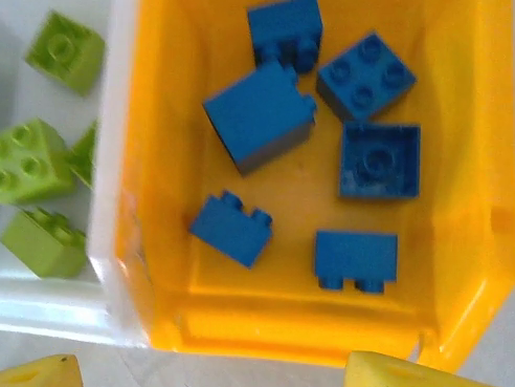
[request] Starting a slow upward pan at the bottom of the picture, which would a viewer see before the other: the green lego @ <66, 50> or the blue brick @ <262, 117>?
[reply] the blue brick
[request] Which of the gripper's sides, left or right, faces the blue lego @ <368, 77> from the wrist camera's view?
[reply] right
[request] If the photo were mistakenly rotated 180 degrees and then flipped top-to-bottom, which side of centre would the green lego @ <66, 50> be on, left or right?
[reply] right
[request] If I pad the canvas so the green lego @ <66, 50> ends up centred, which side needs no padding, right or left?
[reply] right
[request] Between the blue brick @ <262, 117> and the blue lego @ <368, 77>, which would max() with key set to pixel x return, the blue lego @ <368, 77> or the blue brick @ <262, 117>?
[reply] the blue lego
